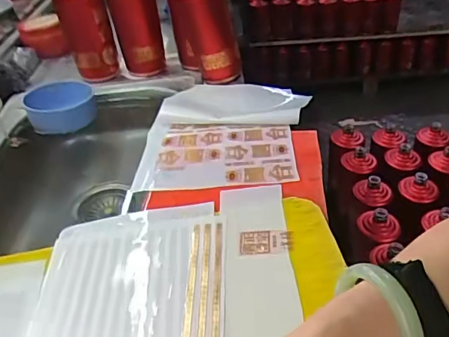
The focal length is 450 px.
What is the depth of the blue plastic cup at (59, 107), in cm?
75.1
